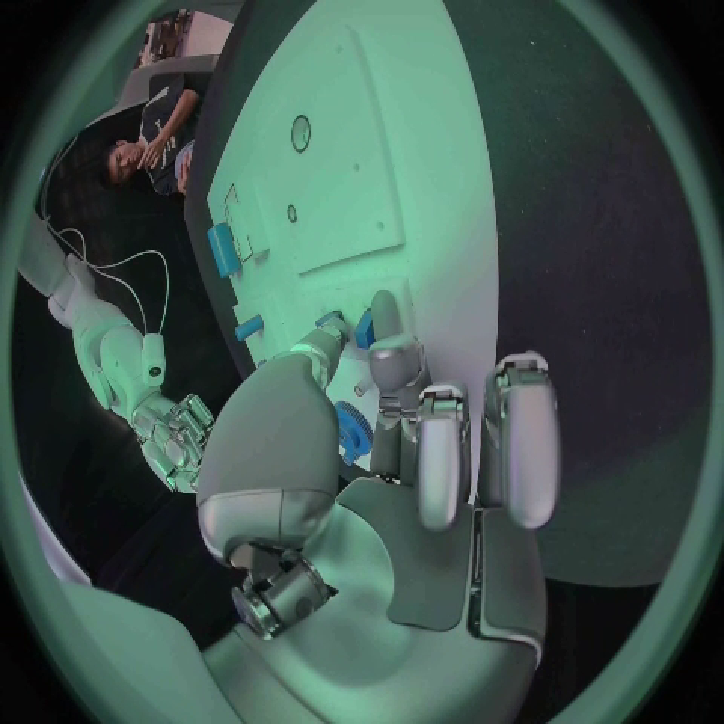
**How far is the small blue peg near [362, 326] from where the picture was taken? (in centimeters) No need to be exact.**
13

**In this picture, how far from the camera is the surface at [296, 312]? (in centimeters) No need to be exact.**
21

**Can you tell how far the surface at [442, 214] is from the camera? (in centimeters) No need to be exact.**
9

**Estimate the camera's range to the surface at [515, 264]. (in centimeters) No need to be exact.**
8

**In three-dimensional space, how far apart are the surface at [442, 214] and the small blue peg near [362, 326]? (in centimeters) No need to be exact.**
7

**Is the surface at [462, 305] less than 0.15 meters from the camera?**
Yes

